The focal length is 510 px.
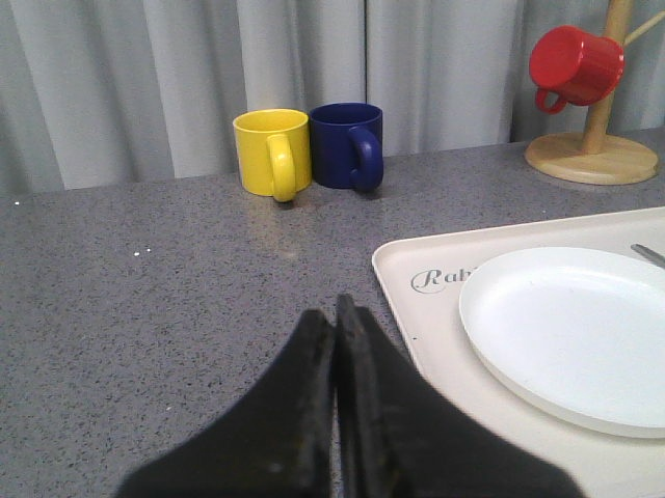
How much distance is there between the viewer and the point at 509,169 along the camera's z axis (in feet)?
2.075

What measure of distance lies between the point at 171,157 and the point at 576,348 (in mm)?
513

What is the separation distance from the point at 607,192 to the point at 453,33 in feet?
0.859

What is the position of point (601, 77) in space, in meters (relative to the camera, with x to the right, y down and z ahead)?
(0.277, -0.154, 0.531)

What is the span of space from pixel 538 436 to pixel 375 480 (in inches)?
10.54

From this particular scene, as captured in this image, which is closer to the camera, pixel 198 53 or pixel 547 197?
pixel 547 197

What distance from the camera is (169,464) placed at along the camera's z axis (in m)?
0.061

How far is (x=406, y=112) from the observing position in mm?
676

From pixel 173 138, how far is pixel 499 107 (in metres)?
0.428

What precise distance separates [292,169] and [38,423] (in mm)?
323

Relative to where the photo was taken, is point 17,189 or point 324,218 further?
point 17,189

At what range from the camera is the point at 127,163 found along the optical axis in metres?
0.664

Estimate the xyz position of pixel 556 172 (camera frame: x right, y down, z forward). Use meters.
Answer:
(0.263, -0.063, 0.606)

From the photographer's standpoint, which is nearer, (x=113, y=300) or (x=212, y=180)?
(x=113, y=300)

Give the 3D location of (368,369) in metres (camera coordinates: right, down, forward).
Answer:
(0.006, 0.025, 0.089)

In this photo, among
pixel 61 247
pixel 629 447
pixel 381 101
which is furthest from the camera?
pixel 381 101

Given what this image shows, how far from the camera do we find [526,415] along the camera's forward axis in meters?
0.311

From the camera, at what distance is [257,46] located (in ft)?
1.982

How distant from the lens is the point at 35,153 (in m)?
0.655

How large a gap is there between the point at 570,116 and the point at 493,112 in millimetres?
119

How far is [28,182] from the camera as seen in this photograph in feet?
2.216

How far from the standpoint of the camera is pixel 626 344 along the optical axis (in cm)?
35.4

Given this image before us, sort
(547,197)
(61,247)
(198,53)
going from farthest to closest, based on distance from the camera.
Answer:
1. (198,53)
2. (547,197)
3. (61,247)
